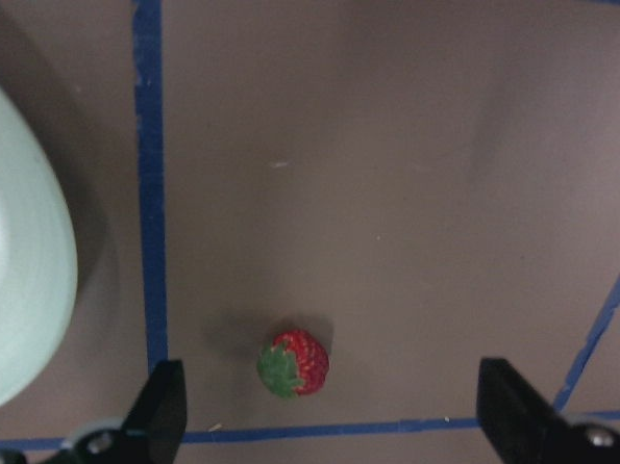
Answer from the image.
For alignment with the plate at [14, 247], would you move the gripper left or right?
left
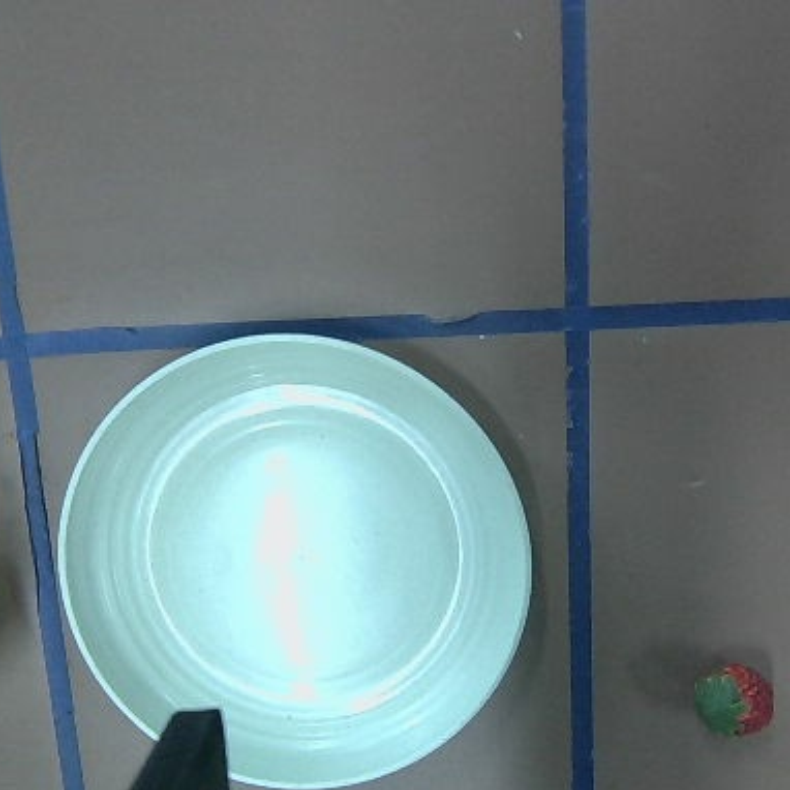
For alignment with the plate at [294, 549], would you move the gripper left or right?
left
